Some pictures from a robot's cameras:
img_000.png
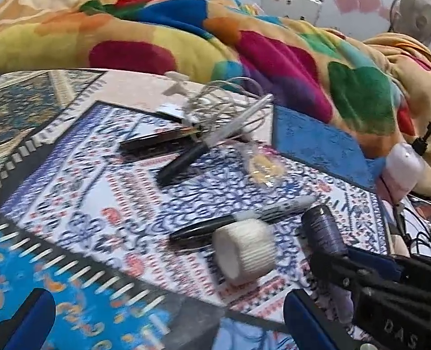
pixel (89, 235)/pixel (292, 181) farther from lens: Pixel (292, 181)
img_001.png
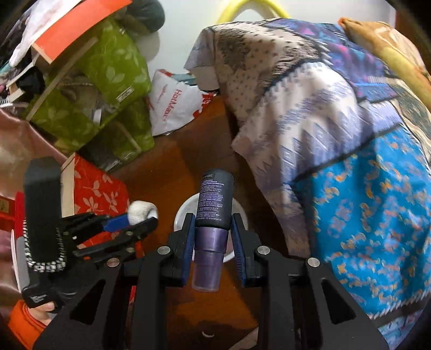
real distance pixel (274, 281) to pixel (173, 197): 626 mm
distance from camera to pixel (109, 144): 640 mm
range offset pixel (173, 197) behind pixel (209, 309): 195 mm
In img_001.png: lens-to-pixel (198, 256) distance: 102 mm
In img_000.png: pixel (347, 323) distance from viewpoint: 159 mm
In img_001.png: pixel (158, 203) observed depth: 660 mm
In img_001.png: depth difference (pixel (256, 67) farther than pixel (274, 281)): 141 mm
